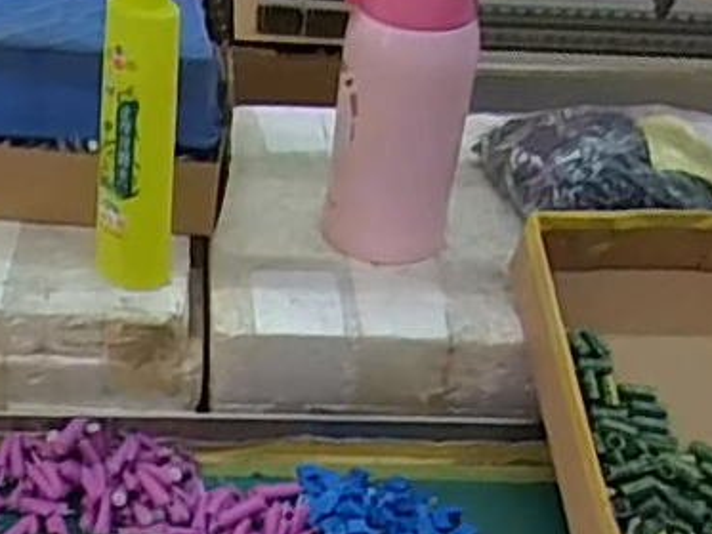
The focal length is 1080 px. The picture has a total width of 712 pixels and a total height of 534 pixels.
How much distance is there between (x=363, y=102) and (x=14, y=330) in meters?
0.243

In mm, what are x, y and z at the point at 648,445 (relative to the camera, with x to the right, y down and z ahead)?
(158, 98, 601)

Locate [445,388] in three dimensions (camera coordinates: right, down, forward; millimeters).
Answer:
(55, 75, 671)

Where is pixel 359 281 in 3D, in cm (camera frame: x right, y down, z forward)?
(0.2, 0.9, 67.5)

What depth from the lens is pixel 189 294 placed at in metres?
0.655

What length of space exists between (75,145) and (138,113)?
0.119m

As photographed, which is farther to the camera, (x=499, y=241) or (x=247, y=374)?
(x=499, y=241)

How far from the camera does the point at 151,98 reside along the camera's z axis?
22.42 inches

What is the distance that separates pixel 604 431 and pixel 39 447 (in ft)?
1.012

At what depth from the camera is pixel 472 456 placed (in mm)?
644

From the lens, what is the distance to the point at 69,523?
552 millimetres

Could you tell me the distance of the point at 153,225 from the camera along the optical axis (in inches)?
24.16

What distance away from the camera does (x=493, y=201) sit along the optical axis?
76.1 cm

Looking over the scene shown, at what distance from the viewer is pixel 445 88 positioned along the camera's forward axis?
65.1 cm

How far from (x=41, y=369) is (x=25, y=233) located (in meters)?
0.092

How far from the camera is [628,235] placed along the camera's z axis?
2.190 feet

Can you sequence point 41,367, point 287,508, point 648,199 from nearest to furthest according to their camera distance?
point 287,508
point 41,367
point 648,199

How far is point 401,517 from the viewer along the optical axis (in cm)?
56.7

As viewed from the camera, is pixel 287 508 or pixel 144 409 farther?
pixel 144 409

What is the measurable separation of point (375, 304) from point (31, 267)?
0.207 m

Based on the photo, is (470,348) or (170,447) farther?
(470,348)

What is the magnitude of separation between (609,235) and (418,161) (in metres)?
0.120

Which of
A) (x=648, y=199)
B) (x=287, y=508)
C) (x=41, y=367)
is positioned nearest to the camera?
(x=287, y=508)
